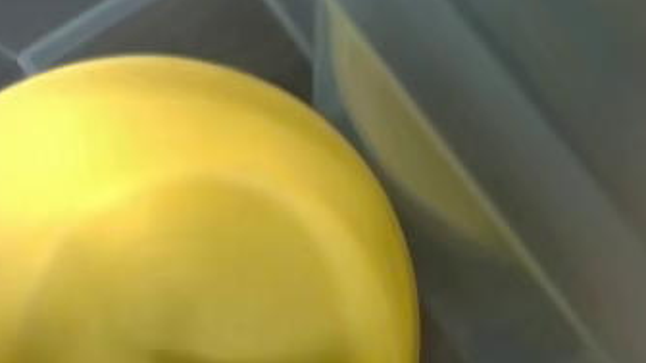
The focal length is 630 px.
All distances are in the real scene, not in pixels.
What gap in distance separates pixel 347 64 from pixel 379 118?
2.1cm

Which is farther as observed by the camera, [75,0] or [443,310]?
[75,0]

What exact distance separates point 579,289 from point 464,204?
0.042 m

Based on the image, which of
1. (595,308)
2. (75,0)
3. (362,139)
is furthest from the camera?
(75,0)

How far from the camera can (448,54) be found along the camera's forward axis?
0.201 metres

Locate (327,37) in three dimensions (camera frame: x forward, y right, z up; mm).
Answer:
(206, 2, 47)

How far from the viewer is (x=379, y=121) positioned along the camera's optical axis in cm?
19.6

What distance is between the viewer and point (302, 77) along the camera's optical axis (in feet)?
0.661

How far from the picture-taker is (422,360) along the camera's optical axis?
0.576 feet

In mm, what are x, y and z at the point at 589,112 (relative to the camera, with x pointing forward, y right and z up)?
(190, 84, 22)

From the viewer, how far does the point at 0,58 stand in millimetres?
213

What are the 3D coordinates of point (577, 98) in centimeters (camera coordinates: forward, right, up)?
(19.1, 8.1, 2.6)

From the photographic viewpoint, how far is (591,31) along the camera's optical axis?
0.645 feet

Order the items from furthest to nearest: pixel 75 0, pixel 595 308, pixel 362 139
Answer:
pixel 75 0
pixel 362 139
pixel 595 308

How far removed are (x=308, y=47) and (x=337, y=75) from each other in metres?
0.014

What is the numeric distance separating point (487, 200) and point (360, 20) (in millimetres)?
73

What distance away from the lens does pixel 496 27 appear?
0.201 meters

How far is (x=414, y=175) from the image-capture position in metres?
0.191

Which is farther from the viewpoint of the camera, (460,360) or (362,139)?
(362,139)

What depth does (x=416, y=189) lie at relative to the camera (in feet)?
0.621

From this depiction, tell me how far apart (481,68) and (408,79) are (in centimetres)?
2.4

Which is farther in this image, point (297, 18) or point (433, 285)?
point (297, 18)

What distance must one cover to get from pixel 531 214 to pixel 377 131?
0.176 feet
